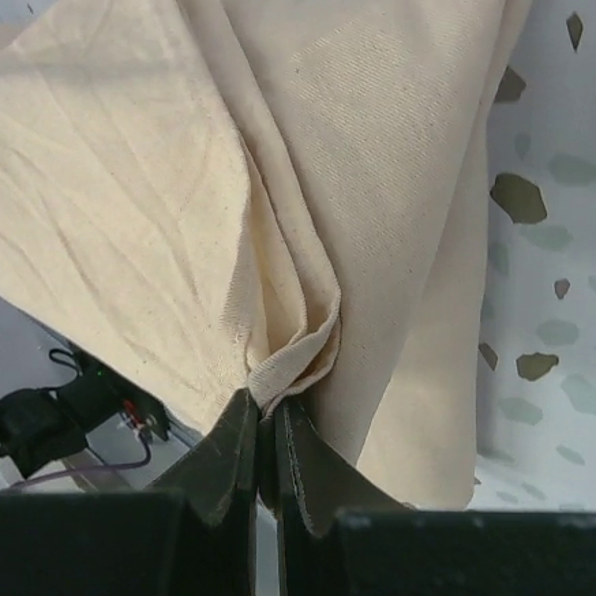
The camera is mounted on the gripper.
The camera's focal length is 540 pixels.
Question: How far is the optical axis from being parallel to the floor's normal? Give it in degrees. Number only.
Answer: 55

